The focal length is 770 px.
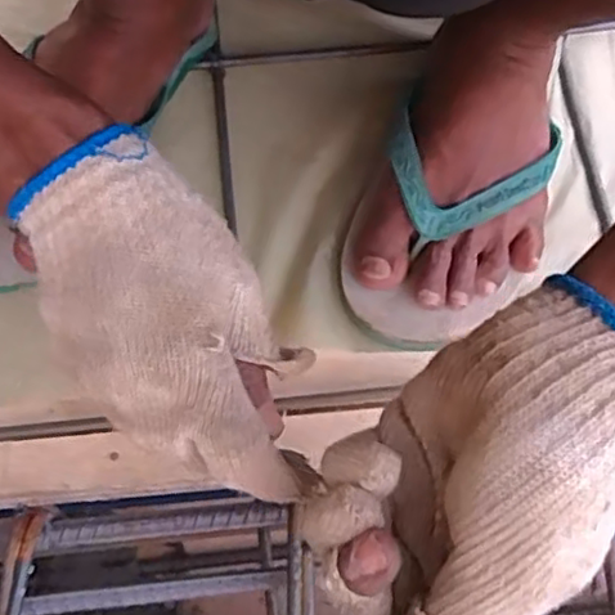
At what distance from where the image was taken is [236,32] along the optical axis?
54.4cm

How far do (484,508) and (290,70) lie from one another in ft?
1.214

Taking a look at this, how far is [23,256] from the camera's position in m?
0.460

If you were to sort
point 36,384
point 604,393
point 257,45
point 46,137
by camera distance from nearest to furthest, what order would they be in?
point 604,393 < point 46,137 < point 36,384 < point 257,45

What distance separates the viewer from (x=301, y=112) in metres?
0.527

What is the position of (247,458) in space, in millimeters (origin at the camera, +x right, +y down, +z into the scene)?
(-24, 57, 305)

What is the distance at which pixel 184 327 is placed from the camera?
0.958 ft

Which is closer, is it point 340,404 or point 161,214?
point 161,214

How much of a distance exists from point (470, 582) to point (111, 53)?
347 millimetres

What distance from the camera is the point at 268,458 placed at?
31.0 cm

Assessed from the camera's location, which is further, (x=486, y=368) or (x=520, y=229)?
(x=520, y=229)

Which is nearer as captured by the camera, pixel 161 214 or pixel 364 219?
pixel 161 214

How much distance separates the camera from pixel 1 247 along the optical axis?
1.518ft

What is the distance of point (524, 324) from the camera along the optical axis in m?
0.283

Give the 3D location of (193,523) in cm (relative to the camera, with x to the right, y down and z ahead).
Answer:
(-6.0, 10.9, 40.3)

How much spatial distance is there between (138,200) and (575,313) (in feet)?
0.539

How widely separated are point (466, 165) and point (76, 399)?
0.885 ft

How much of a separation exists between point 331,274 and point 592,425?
0.246 metres

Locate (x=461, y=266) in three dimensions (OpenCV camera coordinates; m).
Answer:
(0.089, -0.026, 0.472)

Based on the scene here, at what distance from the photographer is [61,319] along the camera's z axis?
313 mm

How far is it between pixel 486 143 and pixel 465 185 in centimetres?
2.8

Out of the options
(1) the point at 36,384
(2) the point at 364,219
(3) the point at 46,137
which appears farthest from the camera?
(2) the point at 364,219

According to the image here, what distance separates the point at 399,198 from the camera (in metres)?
0.475
